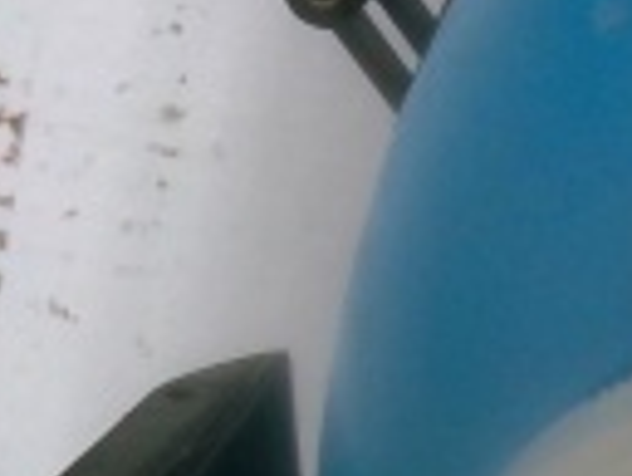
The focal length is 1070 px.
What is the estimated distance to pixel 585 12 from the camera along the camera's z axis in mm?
81

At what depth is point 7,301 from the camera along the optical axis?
1.067 ft

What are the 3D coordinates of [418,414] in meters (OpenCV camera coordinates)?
(0.008, 0.013, 0.079)

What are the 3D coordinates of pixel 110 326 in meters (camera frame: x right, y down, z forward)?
(-0.055, 0.025, 0.319)

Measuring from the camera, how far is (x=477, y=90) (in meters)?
0.085

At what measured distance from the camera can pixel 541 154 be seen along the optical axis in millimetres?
78

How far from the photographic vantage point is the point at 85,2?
1.039 feet

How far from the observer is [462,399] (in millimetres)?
76

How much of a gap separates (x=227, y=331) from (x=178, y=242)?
0.090 feet

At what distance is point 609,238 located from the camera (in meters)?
0.072

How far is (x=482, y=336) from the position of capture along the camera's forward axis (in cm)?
7.6

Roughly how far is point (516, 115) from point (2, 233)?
0.863 feet

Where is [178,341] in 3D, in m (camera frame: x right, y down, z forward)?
(-0.036, 0.029, 0.314)

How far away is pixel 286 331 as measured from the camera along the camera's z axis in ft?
1.007

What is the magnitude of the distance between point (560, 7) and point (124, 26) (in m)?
0.244

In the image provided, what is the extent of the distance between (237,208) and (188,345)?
41mm

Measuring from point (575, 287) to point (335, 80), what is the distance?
233mm
